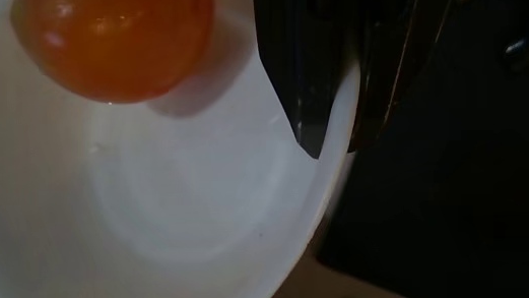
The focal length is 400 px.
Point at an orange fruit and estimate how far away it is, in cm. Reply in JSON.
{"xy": [114, 22], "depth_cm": 11.4}
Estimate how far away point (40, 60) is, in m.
0.12
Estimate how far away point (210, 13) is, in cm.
12.7
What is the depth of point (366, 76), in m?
0.07
